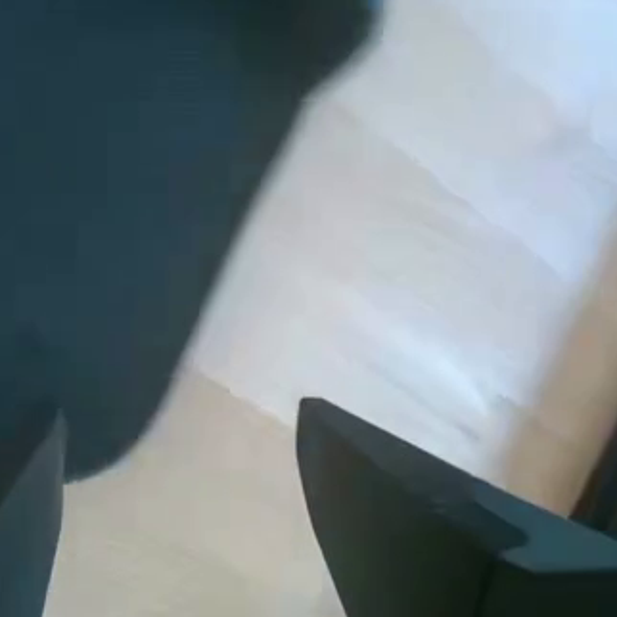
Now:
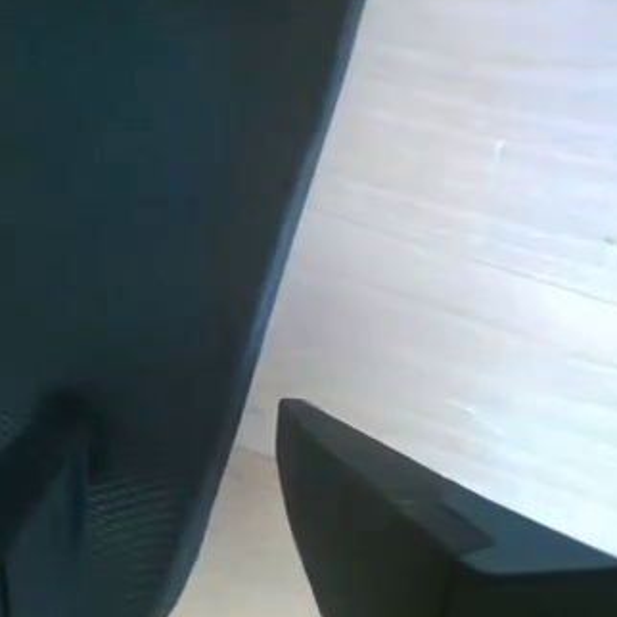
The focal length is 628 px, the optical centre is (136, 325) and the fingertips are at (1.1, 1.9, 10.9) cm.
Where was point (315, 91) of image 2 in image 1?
[266, 156]
